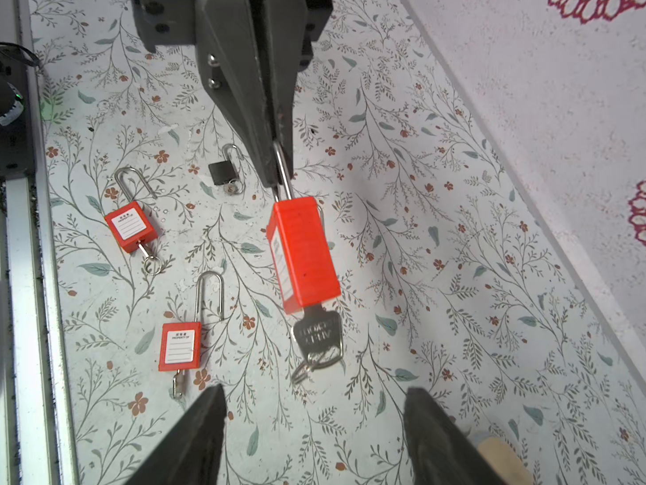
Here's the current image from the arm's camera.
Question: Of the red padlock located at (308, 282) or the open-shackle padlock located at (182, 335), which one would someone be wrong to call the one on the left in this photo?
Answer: The red padlock

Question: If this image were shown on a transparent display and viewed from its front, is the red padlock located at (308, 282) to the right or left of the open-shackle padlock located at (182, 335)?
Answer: Right

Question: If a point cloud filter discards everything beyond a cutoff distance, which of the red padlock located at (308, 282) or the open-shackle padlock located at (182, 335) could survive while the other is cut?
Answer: The red padlock

